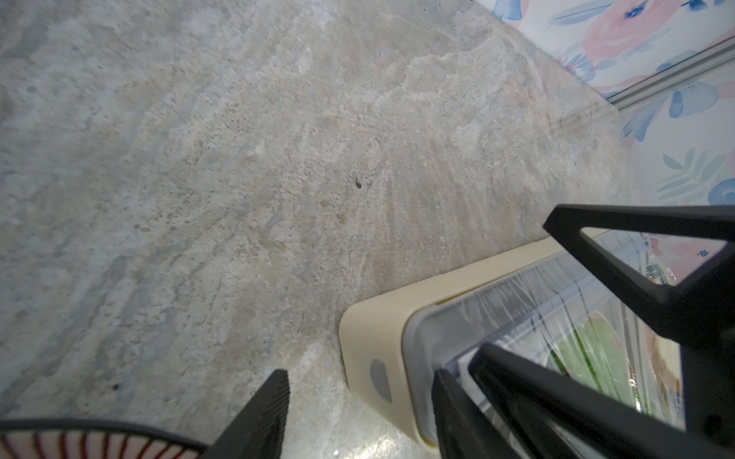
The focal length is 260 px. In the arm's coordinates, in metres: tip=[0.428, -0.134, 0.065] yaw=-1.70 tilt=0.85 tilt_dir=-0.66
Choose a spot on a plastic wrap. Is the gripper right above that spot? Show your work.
Plastic wrap: pixel (513, 293)
Where the gripper would land: (315, 355)
Offset right in the picture ≈ 0.086 m
Offset up in the picture ≈ 0.029 m
Picture right, in the arm's axes = (cos(yaw), sin(yaw)) = (cos(-1.70), sin(-1.70)) = (-0.129, -0.992)
Picture up, in the arm's axes = (-sin(yaw), cos(yaw)) = (0.992, -0.129)
Move = offset right × picture right + offset up × picture up = 0.086 × (-0.129, -0.992) + 0.029 × (0.992, -0.129) = (0.018, -0.089) m
New position = tip + move = (0.428, -0.134) + (0.018, -0.089) = (0.446, -0.223) m
Distance to move = √(0.018² + (-0.089)²) = 0.091 m
Lined up (within 0.02 m)? 0.091 ≥ 0.02, so no
